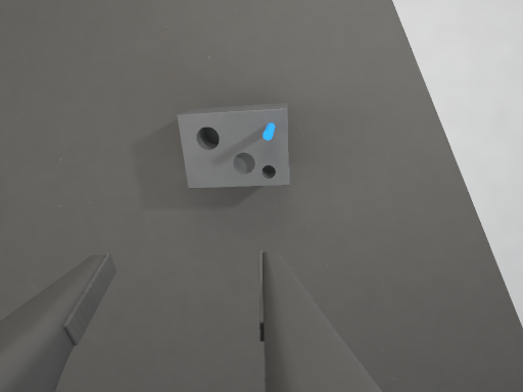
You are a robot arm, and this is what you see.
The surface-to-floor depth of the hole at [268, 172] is 19 mm.
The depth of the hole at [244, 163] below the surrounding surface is 9 mm.
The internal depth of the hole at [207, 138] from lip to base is 31 mm.
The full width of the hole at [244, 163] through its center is 23 mm.
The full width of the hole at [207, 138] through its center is 24 mm.
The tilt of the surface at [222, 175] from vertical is 90°.
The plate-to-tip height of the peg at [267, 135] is 46 mm.
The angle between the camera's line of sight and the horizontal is 68°.
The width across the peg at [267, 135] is 8 mm.
